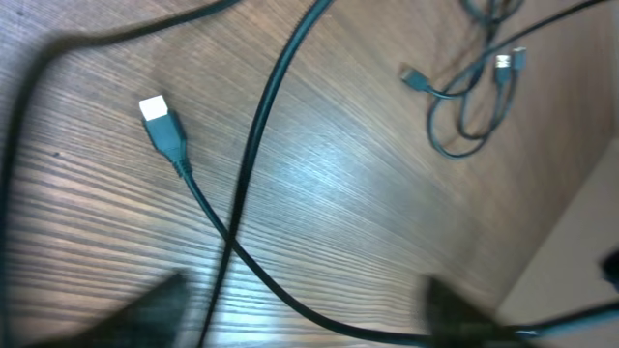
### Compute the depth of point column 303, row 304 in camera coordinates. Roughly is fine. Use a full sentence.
Relative to the camera, point column 303, row 304 sits at a depth of 36 centimeters.

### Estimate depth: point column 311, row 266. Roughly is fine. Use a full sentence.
Along the camera's viewing axis, point column 311, row 266 is 34 centimeters out.

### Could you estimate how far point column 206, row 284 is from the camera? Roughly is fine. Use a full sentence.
The camera sees point column 206, row 284 at a depth of 27 centimeters.

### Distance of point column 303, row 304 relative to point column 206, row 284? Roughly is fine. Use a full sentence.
Taking depth into account, point column 206, row 284 and point column 303, row 304 are 13 centimeters apart.

